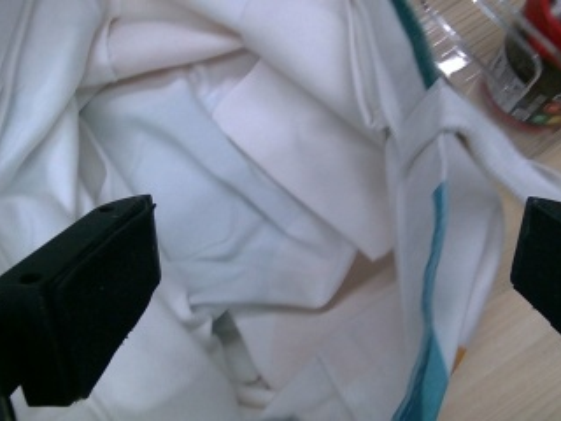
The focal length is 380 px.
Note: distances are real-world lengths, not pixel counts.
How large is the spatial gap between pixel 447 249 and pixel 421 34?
91 millimetres

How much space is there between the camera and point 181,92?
26.3 centimetres

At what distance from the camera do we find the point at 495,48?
0.249 m

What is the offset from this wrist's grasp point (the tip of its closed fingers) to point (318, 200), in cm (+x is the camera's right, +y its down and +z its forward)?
(0.4, -0.8, 11.1)

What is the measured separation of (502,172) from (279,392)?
13.8 centimetres

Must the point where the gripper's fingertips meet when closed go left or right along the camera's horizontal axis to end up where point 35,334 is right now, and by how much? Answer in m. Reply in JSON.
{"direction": "left", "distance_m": 0.057}

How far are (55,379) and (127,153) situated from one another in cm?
21.9

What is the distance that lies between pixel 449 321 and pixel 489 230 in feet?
0.151

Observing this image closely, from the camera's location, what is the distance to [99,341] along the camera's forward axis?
7.3 centimetres

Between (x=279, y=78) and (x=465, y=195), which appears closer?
(x=465, y=195)

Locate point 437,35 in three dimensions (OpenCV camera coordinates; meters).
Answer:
(0.110, -0.122, 0.257)

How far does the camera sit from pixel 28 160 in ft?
0.712

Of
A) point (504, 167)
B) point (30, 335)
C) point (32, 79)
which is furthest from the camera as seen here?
point (32, 79)

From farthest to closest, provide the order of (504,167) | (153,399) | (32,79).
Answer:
(32,79), (153,399), (504,167)

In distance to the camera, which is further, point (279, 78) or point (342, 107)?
point (279, 78)

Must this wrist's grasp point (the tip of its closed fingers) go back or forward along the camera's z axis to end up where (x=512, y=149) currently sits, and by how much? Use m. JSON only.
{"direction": "forward", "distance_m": 0.029}

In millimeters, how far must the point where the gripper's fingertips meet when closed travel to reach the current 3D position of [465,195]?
68

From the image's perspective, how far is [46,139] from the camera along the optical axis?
0.220 m

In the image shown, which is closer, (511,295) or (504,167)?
(504,167)

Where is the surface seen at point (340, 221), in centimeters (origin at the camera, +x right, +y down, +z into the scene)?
(3.3, 0.6, 20.5)

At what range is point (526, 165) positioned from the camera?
0.141 meters

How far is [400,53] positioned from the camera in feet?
0.548

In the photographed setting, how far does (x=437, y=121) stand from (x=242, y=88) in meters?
0.159

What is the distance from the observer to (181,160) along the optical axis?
0.257 m

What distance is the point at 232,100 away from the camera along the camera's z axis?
0.261 m

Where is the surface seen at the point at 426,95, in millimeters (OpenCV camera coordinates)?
(59, -46, 148)

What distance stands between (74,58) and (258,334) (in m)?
0.190
